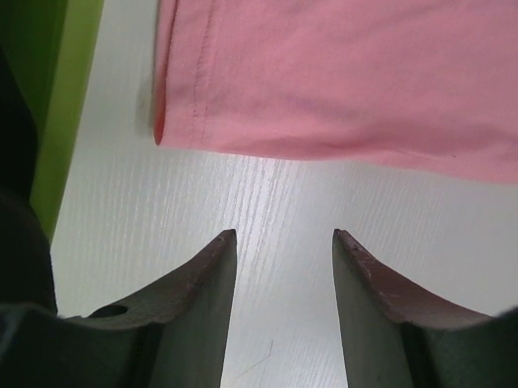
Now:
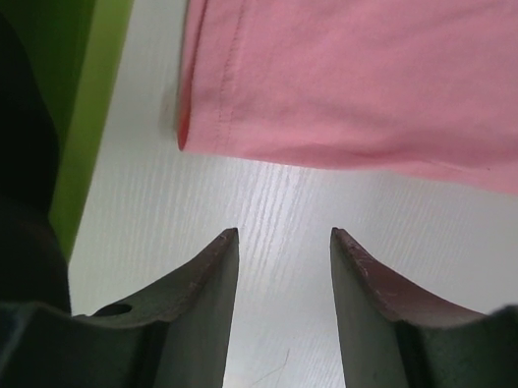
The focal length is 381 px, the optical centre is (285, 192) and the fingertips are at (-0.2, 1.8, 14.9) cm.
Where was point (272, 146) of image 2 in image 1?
[247, 140]
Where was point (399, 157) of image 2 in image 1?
[370, 147]
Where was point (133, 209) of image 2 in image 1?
[112, 205]
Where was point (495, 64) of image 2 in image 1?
[456, 57]
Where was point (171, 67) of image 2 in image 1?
[145, 65]
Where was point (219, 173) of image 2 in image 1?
[196, 167]
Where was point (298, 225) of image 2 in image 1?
[275, 216]
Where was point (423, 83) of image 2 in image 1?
[388, 76]
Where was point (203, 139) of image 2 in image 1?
[179, 133]
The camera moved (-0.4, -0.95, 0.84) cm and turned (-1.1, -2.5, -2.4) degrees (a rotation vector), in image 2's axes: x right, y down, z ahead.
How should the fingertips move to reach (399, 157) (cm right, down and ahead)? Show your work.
In image 1: (370, 147)
Lens distortion: small
Without the rotation = (370, 147) rotated by (1.1, 2.5, 2.4) degrees = (390, 143)
Disparity in y = 143 - 157 = -14 px
Pixels from centre = 143 - 192 = -49 px
Depth = (focal length × move down - pixels from centre × move ahead) / disparity = (381 × (-0.95) - (-49) × 0.84) / (-14) = (-361.95 - (-41.16)) / (-14) = -320.79 / (-14) = 22.9 cm
Right of the camera = (x - centre x) × depth / focal length = (399 - 285) × 22.9 / 381 = 6.9 cm
Down from the camera = (y - centre y) × depth / focal length = (157 - 192) × 22.9 / 381 = -2.1 cm
Offset = (right, down, depth) - fingertips = (6.9, -2.1, 22.9) - (-0.2, 1.8, 14.9) = (7.1, -3.9, 8.0) cm
Between the fingers? no
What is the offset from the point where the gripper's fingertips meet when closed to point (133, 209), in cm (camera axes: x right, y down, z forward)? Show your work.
In image 1: (112, 205)
Lens distortion: small
Without the rotation = (112, 205) rotated by (1.1, 2.5, 2.4) degrees = (131, 191)
Disparity in y = 191 - 209 = -18 px
Pixels from centre = 191 - 192 = -1 px
Depth = (focal length × move down - pixels from centre × move ahead) / disparity = (381 × (-0.95) - (-1) × 0.84) / (-18) = (-361.95 - (-0.84)) / (-18) = -361.11 / (-18) = 20.1 cm
Right of the camera = (x - centre x) × depth / focal length = (133 - 285) × 20.1 / 381 = -8.0 cm
Down from the camera = (y - centre y) × depth / focal length = (209 - 192) × 20.1 / 381 = 0.9 cm
Offset = (right, down, depth) - fingertips = (-8.0, 0.9, 20.1) - (-0.2, 1.8, 14.9) = (-7.8, -0.9, 5.2) cm
Between the fingers? no
